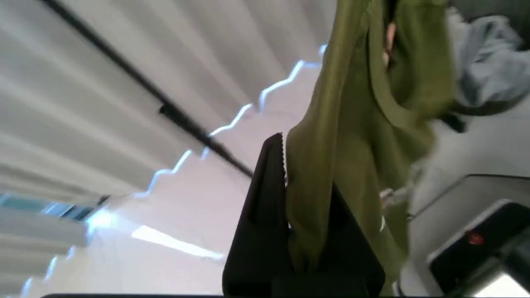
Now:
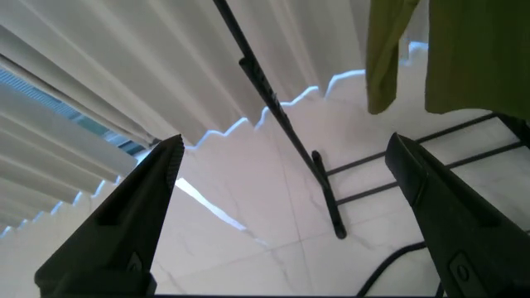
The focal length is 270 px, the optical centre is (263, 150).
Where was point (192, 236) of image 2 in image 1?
[167, 284]
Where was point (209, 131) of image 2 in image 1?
[157, 172]
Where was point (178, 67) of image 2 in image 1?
[106, 120]
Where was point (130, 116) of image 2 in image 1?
[67, 181]
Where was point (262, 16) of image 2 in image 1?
[178, 53]
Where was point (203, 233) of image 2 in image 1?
[177, 277]
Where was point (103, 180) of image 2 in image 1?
[55, 256]
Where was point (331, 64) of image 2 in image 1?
[257, 81]
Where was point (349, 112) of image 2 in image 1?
[284, 120]
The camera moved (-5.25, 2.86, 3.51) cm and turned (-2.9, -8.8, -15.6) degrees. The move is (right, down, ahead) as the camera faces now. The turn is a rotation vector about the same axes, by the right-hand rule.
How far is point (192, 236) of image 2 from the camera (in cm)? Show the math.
In image 1: (167, 284)
Lens distortion: small
Without the rotation = (167, 284) rotated by (2.9, 8.8, 15.6) degrees = (185, 239)
Shift in x = 185 - 192 = -7 px, too small to triangulate
Depth: about 132.4 cm
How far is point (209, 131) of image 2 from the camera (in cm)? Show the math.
In image 1: (157, 172)
Lens distortion: small
Without the rotation = (157, 172) rotated by (2.9, 8.8, 15.6) degrees = (202, 135)
Shift in x = 202 - 209 = -7 px, too small to triangulate
Depth: about 163.2 cm
